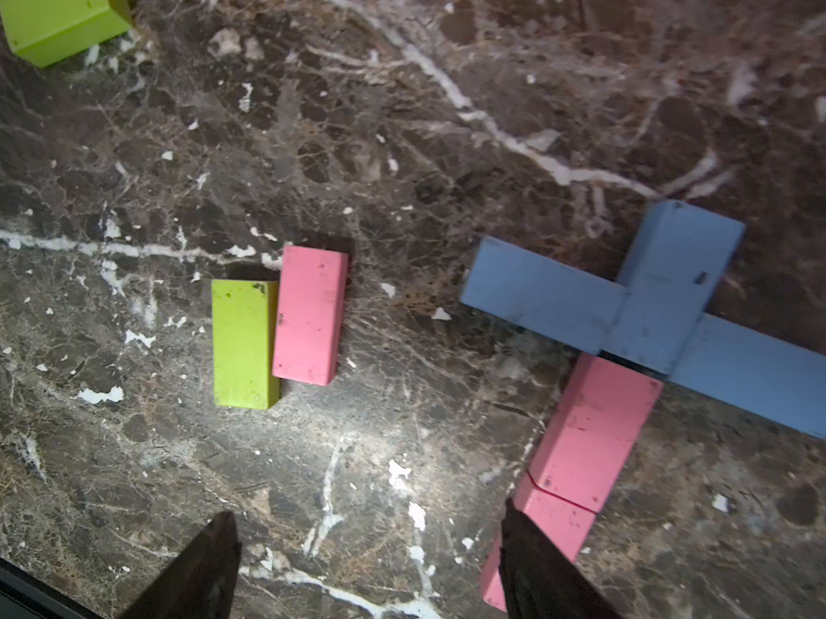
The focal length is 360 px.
Relative to the hand, does the light blue block at (556, 299) fall on the left or right?
Answer: The answer is right.
the 3d offset from hand to the pink block at (313, 280) in hand frame
Answer: 26mm to the left, 31mm up and 93mm forward in the hand's frame.
How far forward of the tool tip is the lime green block at (53, 29), along the tool axis?
Answer: Something like 148mm.
How far does the TCP still need to travel forward to reach the level of the light blue block at (556, 299)?
Answer: 76mm.
Would lining up on the lime green block at (53, 29) mean heading right? Reply YES or NO.
Answer: NO
Looking at the wrist feed, should the fingers be moved up or down to point at the light blue block at (556, 299)?
Answer: Camera frame says up.
